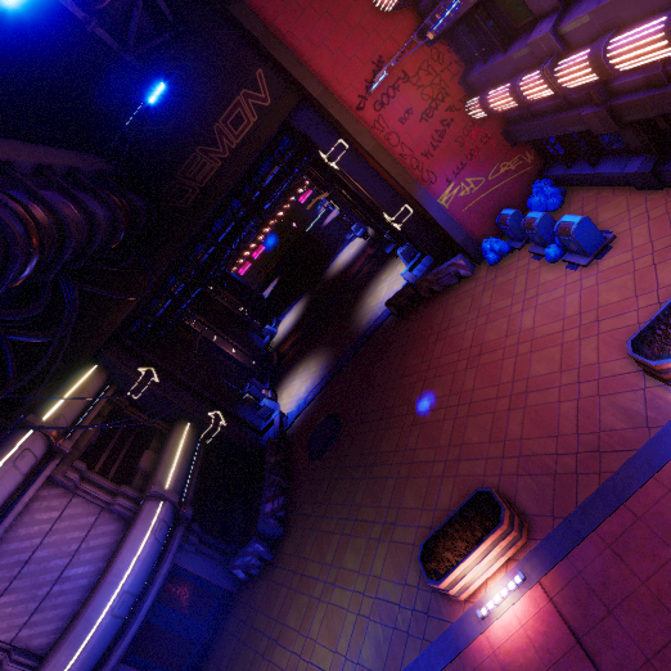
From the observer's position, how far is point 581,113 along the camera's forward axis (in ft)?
35.8

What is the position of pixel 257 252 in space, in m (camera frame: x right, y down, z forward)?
(-12.54, -13.54, 65.77)

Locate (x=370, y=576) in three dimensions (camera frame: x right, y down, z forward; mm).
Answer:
(924, 6232, 11107)

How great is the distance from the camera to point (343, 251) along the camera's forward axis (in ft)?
116

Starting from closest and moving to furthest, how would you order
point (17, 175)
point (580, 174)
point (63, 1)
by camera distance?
1. point (17, 175)
2. point (63, 1)
3. point (580, 174)

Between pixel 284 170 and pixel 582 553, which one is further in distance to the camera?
pixel 284 170

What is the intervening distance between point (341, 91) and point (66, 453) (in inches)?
591

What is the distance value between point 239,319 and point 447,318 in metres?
23.7

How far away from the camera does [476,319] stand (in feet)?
46.9

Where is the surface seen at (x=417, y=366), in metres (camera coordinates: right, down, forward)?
(3.04, 1.13, 15.38)

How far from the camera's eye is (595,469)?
824 cm

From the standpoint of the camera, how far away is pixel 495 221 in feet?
52.5

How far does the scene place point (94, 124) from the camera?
48.4ft

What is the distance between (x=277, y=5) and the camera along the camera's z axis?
491 inches

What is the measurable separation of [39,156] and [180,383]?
13245 mm

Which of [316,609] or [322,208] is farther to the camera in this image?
[322,208]

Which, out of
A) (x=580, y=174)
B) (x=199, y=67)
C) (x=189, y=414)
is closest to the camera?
(x=580, y=174)

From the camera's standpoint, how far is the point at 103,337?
17.1m

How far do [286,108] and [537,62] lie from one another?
8.64 m

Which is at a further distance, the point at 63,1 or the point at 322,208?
the point at 322,208

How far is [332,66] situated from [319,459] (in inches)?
568

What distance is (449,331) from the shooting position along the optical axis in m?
15.2

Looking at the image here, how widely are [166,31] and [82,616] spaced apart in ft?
61.7
